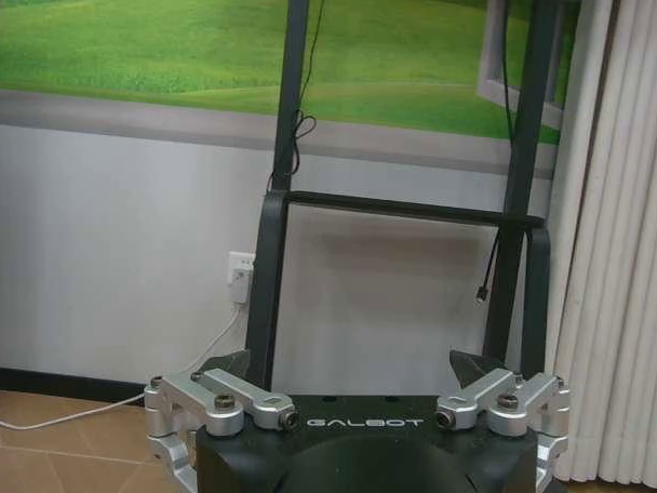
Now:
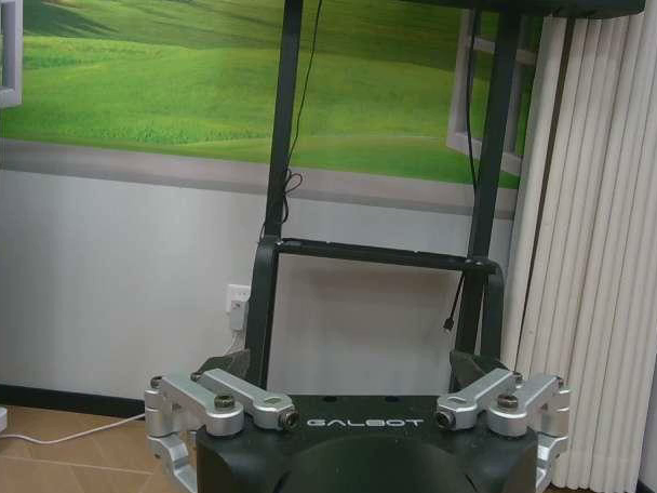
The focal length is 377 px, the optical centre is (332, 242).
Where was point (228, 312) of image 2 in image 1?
[230, 284]
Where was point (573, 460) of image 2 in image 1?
[624, 449]
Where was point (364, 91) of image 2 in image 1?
[384, 32]
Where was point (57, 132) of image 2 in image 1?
[37, 79]
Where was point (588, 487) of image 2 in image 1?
[641, 481]
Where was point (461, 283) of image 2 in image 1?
[496, 246]
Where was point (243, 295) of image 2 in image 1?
[247, 263]
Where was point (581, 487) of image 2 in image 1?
[633, 481]
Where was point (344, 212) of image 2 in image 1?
[360, 170]
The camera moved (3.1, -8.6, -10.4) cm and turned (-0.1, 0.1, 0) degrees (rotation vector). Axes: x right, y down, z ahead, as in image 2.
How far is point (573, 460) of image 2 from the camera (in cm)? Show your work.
In image 1: (624, 449)
Lens distortion: small
Corrected for the turn = (624, 449) rotated by (0.1, -0.1, 0) degrees = (623, 448)
Disparity in x = 623 - 573 = 50 px
Pixels from centre = 623 - 332 = 291 px
Depth = (focal length * move right - pixels from centre * move ahead) / disparity = (377 * 3.1 - 291 * (-10.4)) / 50 = (1168.7 - (-3026.4)) / 50 = 4195.1 / 50 = 83.9 cm
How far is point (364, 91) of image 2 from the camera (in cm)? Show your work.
In image 1: (384, 32)
Lens distortion: small
Corrected for the turn = (384, 32) rotated by (0.1, -0.1, 0) degrees = (383, 31)
Disparity in y = 31 - 91 = -60 px
Pixels from centre = 31 - 242 = -211 px
Depth = (focal length * move down - pixels from centre * move ahead) / disparity = (377 * (-8.6) - (-211) * (-10.4)) / (-60) = (-3242.2 - 2194.4) / (-60) = -5436.6 / (-60) = 90.6 cm
